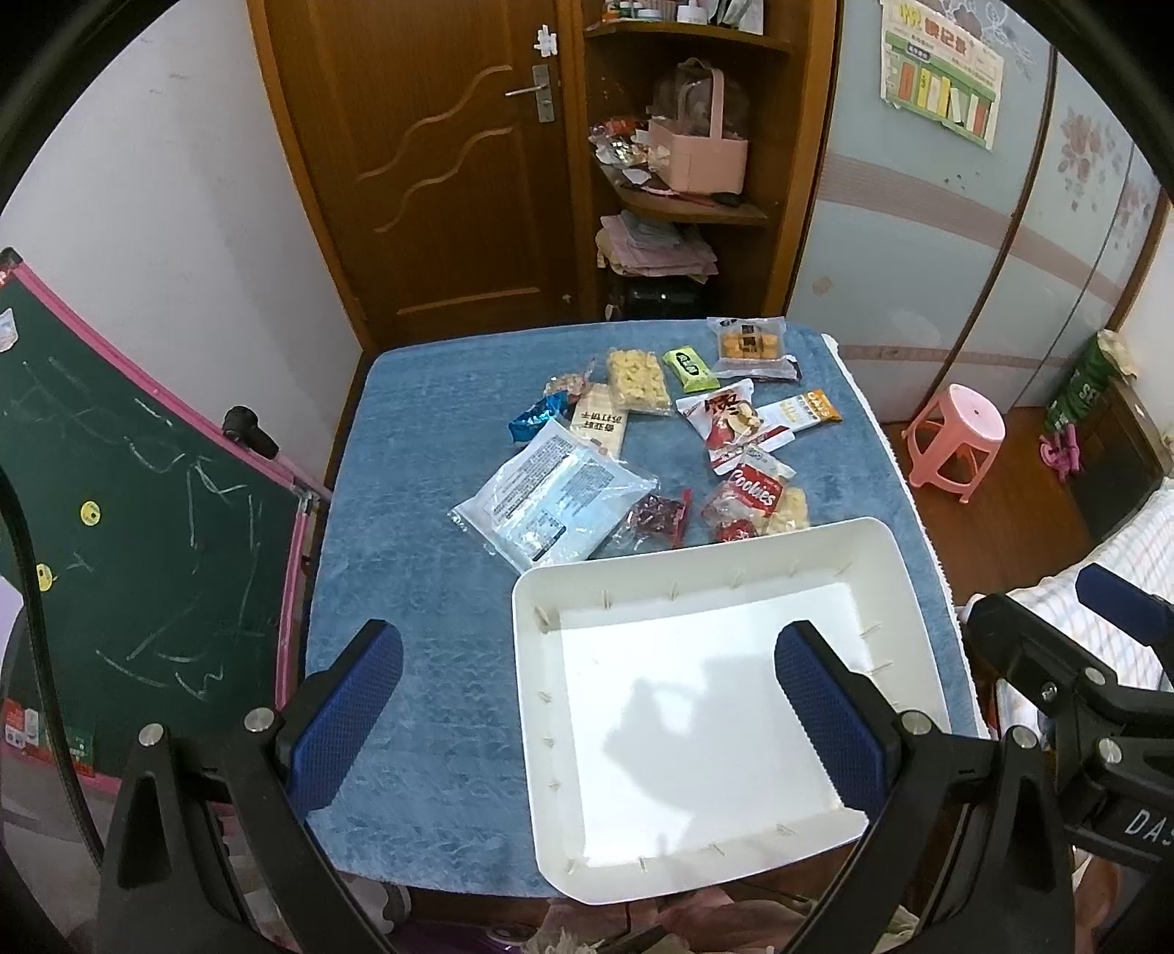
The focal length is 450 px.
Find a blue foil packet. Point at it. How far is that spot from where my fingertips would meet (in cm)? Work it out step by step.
Where the fingertips would meet: pixel (582, 615), depth ≈ 13.1 cm
Blue foil packet: pixel (552, 405), depth ≈ 47.8 cm
Ahead = object depth - fingertip depth = 47.8 - 13.1 = 34.7 cm
Right of the fingertips ≈ -3.3 cm
Down from the fingertips ≈ -13.4 cm
Distance = √(ahead² + right² + down²) = √(34.7² + (-3.3)² + (-13.4)²) = 37.3 cm
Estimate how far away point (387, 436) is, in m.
0.517
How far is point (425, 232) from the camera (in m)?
1.233
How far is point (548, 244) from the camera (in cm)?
135.2
